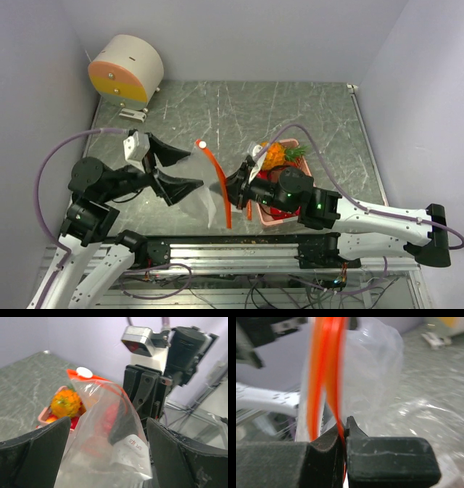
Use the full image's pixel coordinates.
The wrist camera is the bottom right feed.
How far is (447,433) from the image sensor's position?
38.5cm

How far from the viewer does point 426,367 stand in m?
0.54

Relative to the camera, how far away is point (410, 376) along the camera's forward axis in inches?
21.20

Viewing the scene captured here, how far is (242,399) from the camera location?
0.37m

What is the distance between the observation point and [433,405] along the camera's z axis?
44.3 cm

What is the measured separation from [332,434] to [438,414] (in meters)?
0.43

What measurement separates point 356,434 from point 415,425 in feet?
1.26

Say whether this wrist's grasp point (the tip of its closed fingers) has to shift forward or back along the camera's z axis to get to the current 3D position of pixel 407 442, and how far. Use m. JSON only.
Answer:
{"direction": "back", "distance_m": 0.115}

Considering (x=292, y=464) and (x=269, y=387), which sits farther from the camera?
(x=269, y=387)

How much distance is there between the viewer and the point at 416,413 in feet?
1.46

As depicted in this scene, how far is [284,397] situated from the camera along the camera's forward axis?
1.318 feet

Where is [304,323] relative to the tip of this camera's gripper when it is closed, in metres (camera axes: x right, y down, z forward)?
(-0.058, -0.117, 0.029)

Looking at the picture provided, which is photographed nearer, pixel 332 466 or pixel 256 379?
pixel 332 466

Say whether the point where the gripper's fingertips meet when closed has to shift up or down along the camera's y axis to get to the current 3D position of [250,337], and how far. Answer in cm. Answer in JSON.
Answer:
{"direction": "up", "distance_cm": 8.4}

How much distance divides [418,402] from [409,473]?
48.3 centimetres

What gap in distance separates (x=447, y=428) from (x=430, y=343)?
1.220ft

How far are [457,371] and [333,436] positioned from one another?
1.865 feet

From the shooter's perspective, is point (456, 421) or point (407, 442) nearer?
point (407, 442)

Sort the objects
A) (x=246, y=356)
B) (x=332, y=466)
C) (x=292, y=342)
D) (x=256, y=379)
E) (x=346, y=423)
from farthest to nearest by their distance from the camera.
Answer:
(x=256, y=379), (x=292, y=342), (x=246, y=356), (x=346, y=423), (x=332, y=466)

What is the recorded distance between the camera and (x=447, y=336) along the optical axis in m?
0.53

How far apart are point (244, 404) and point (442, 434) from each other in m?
0.56

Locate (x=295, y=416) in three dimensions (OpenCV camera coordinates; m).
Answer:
(-0.171, 0.044, 0.416)

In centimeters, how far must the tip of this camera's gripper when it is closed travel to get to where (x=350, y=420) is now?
2.6

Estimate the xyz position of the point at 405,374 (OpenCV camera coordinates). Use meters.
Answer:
(0.209, -0.108, 0.553)

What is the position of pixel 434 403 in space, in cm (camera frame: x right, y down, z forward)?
(26.2, 0.7, 44.6)

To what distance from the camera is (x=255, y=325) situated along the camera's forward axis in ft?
0.47

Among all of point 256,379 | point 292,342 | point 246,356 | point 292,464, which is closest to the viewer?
point 292,464
